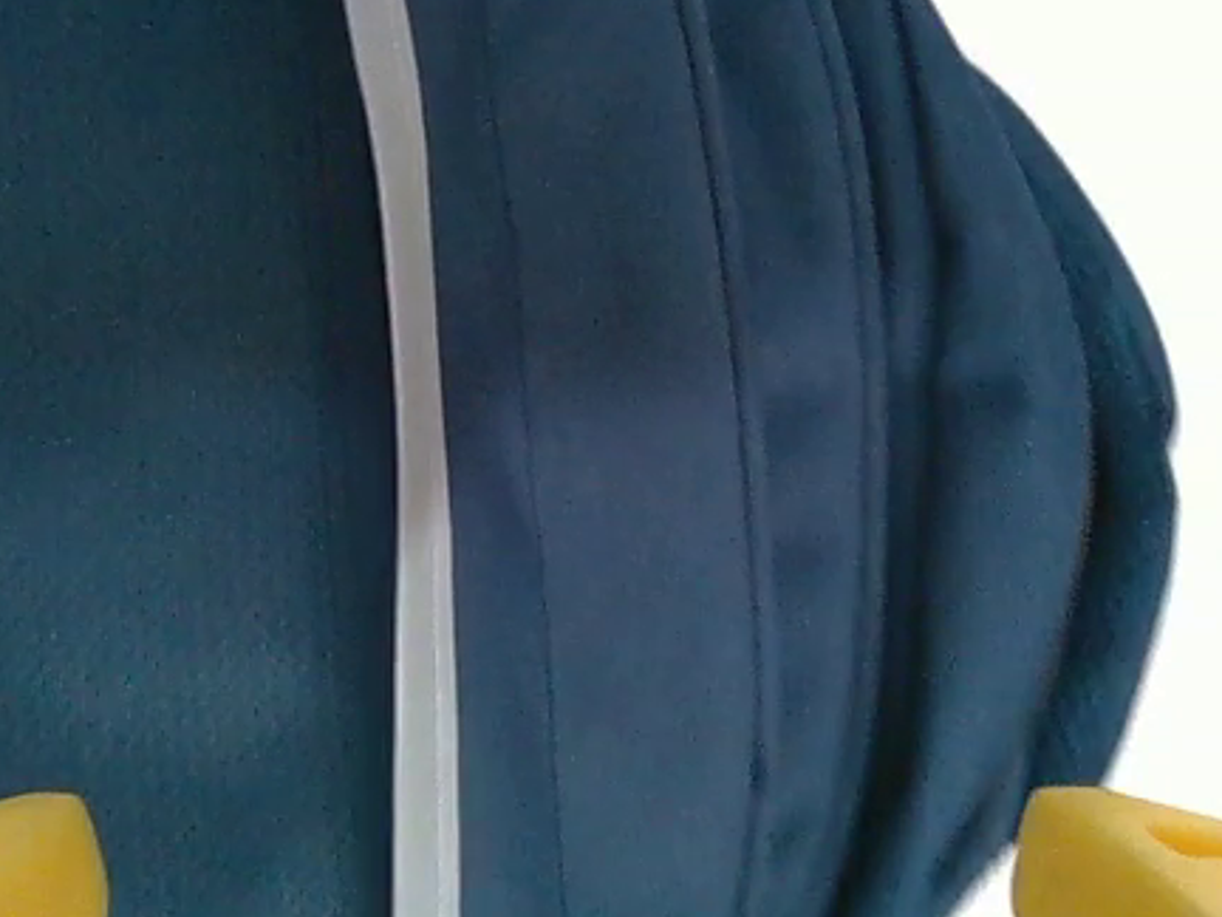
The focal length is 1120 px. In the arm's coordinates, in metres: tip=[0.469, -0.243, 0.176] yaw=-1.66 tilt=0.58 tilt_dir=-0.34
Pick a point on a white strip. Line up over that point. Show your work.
White strip: pixel (428, 768)
Where the gripper would land: (488, 739)
Offset right in the picture ≈ -0.008 m
Offset up in the picture ≈ -0.004 m
Picture right, in the arm's axes = (cos(yaw), sin(yaw)) = (cos(-1.66), sin(-1.66)) = (-0.089, -0.996)
Picture up, in the arm's axes = (-sin(yaw), cos(yaw)) = (0.996, -0.089)
Move = offset right × picture right + offset up × picture up = -0.008 × (-0.089, -0.996) + (-0.004) × (0.996, -0.089) = (-0.003, 0.008) m
Target = tip + move = (0.469, -0.243) + (-0.003, 0.008) = (0.466, -0.235) m
Length of the move = √((-0.003)² + 0.008²) = 0.009 m
Already lined up (within 0.02 m)? 0.009 < 0.02, so yes
